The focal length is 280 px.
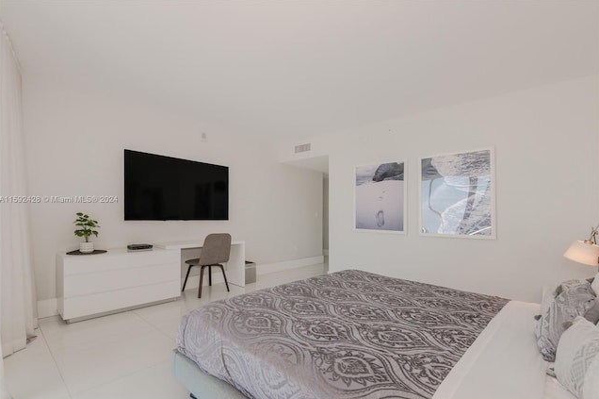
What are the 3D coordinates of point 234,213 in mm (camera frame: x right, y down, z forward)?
(-1145, 251, 4957)

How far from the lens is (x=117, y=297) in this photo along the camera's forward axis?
3103 millimetres

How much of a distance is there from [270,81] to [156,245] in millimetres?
2650

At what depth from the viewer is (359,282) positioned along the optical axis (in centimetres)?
249

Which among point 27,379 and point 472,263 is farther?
point 472,263

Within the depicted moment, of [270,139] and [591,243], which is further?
[270,139]

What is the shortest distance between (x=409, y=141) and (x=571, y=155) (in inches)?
66.1

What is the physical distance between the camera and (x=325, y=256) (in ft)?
23.3

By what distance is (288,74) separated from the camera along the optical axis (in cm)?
283

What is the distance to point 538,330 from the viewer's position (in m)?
1.39

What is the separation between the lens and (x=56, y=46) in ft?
8.01

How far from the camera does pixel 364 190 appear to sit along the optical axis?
4371 mm

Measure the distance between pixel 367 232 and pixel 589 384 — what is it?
11.2 ft

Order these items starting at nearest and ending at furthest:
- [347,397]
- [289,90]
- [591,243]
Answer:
[347,397] → [591,243] → [289,90]

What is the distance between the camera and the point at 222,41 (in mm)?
2289

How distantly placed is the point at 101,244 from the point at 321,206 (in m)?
4.36

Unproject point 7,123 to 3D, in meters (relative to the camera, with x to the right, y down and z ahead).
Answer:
(-2.35, -0.61, 2.25)

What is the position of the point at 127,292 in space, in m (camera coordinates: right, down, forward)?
(-1.96, 1.07, 3.18)

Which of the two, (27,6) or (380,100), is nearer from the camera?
(27,6)

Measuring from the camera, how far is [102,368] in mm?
2034

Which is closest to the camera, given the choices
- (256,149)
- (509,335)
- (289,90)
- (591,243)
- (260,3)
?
(509,335)

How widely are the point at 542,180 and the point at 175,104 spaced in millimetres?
4417

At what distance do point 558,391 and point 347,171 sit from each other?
3.78 m
